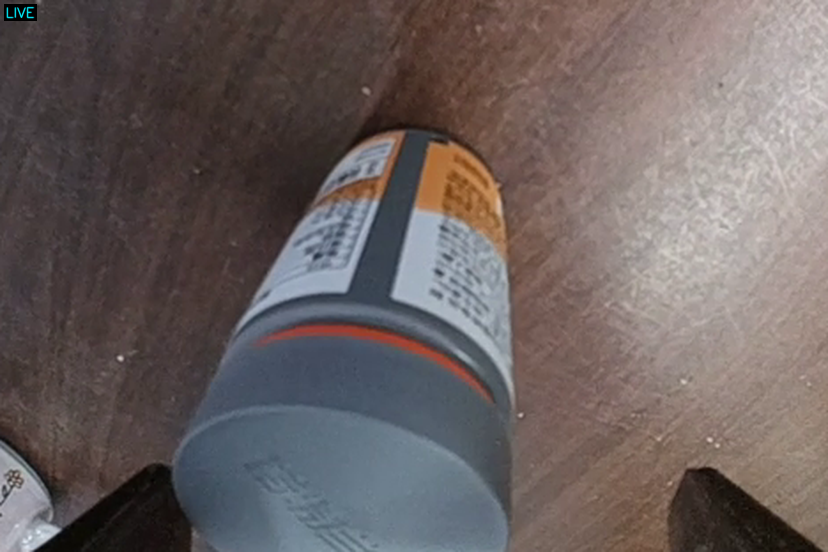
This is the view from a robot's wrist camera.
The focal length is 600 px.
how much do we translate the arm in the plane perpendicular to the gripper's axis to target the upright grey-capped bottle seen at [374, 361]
Roughly 0.8 centimetres to the left and 3.7 centimetres up.
